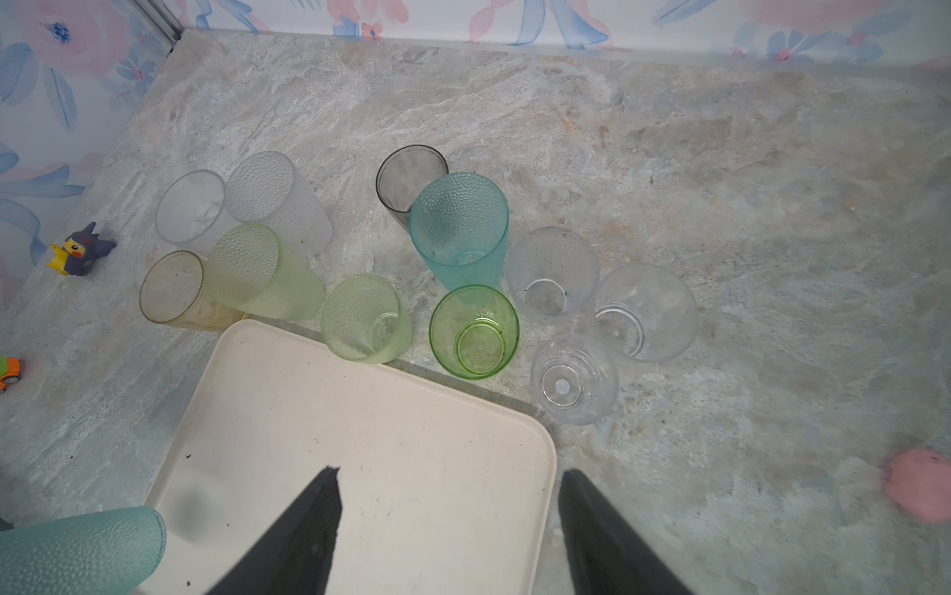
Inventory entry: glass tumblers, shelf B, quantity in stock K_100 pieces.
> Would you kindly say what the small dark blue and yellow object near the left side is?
It looks like a small toy figure, perhaps a bird.
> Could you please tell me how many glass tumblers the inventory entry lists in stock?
The entry lists K_100 pieces in stock.
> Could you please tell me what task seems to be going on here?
Cups seem to be being moved or arranged around a tray.
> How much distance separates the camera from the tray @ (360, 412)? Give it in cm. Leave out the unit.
34.3
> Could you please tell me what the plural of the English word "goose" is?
Geese
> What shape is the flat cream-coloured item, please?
Rectangular with rounded corners
